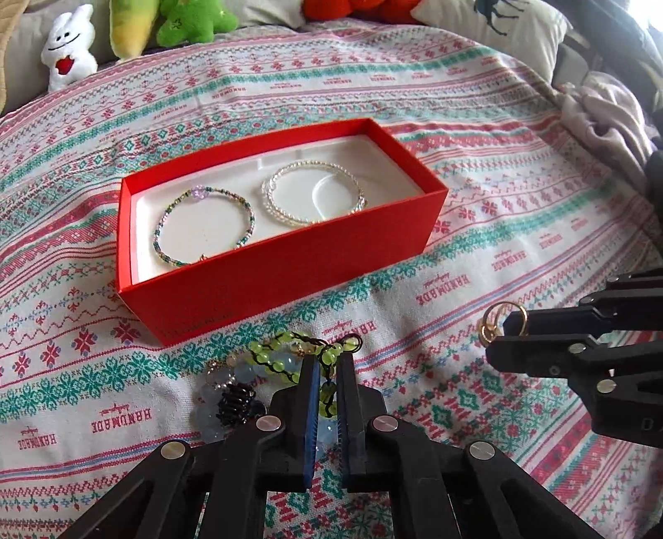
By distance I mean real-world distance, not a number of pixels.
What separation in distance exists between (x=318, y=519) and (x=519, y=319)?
0.144m

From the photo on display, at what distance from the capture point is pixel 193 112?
0.278 meters

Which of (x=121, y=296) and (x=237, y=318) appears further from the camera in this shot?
(x=237, y=318)

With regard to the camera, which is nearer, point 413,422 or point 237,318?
point 413,422

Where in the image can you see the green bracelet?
[290, 353]

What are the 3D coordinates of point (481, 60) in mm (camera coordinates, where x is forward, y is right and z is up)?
(378, 250, 352)

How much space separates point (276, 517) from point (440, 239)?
8.10 inches

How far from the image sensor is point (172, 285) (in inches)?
4.83

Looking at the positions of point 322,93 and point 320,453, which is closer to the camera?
point 320,453

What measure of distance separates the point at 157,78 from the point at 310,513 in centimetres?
47.3

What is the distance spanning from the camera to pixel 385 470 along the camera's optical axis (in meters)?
0.065

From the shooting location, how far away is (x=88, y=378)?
0.123m

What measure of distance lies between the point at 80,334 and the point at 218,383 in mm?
92

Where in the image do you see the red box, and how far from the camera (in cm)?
[290,256], 14.6 cm

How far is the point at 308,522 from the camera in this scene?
0.349 feet

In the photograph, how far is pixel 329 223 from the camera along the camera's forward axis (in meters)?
0.140

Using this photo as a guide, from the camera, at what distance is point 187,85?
304mm

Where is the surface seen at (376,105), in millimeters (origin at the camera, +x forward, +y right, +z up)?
(336, 55, 203)

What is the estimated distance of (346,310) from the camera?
175 millimetres
